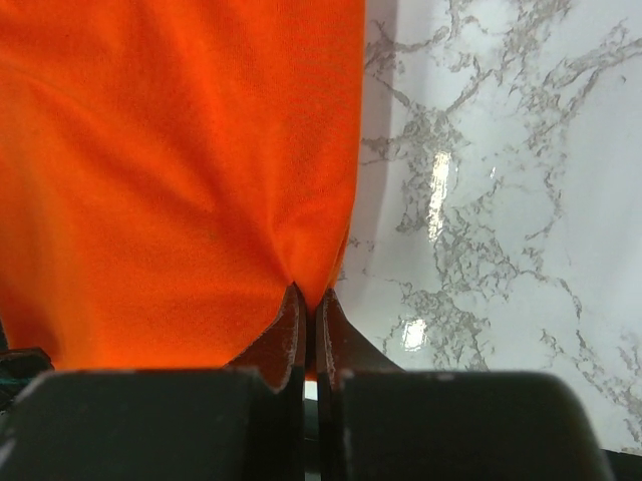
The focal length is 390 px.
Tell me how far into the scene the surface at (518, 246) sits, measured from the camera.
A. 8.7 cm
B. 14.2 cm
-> B
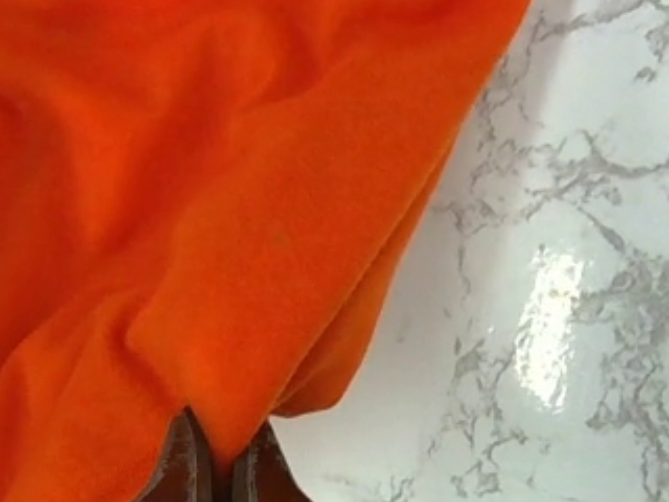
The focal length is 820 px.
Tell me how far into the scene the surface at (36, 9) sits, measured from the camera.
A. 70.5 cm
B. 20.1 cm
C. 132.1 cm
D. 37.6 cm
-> B
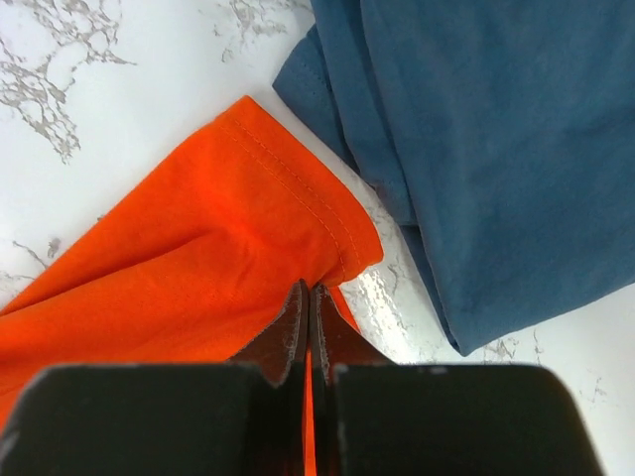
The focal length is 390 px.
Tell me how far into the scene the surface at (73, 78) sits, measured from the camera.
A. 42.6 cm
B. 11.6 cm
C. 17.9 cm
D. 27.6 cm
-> C
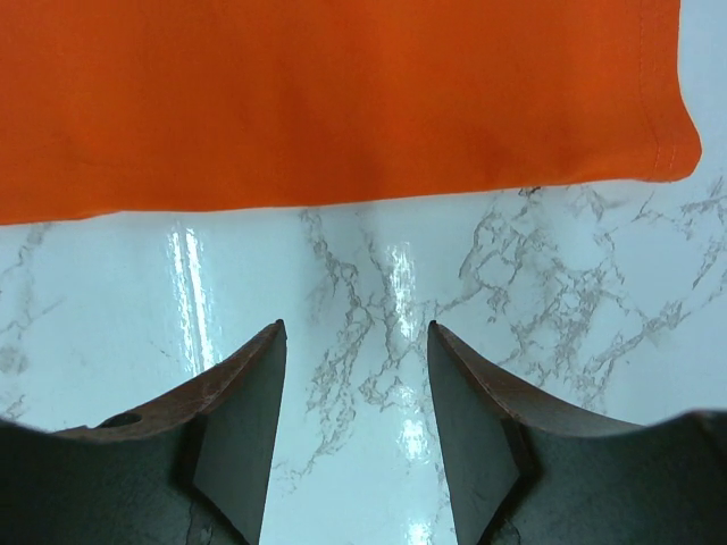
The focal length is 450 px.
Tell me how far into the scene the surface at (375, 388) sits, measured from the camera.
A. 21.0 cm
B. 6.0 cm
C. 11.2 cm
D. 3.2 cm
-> A
